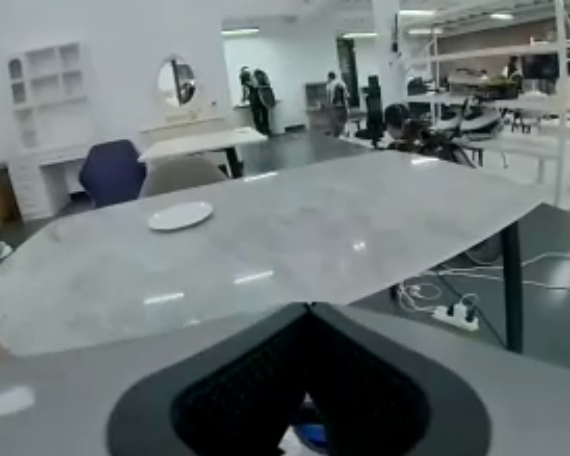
The camera sees the spot at pixel (x=535, y=259) at a depth of 1.360 m.
Measured in 3D, the distance from the spot at pixel (x=535, y=259) to the table at (x=256, y=242) is 1.560 m.
The actual distance between the spot at pixel (x=273, y=26) and the spot at pixel (x=211, y=223) is close to 5.115 m.
In this image, the depth of the table at (x=256, y=242) is roughly 0.561 m.
Of the two, the spot at pixel (x=96, y=55) and the spot at pixel (x=211, y=223), the farther is the spot at pixel (x=96, y=55).
The photo places the spot at pixel (x=335, y=223) at a depth of 0.578 m.
The spot at pixel (x=273, y=26) and the spot at pixel (x=452, y=230) differ in depth, and the closer of them is the spot at pixel (x=452, y=230).
Straight-line distance, the spot at pixel (x=335, y=223) to the spot at pixel (x=452, y=230): 0.206 m.
